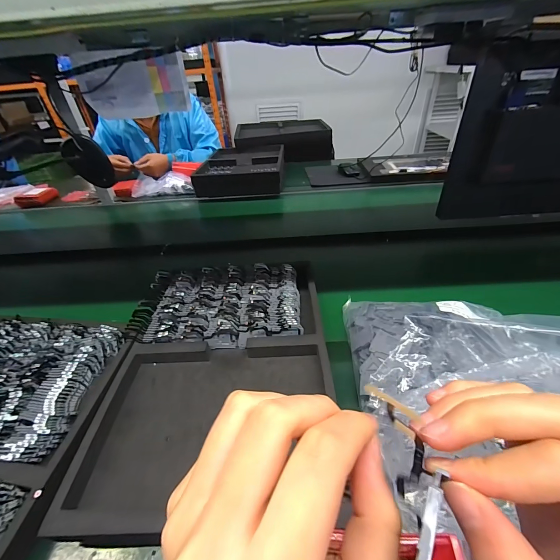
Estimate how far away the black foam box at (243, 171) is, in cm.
104.7
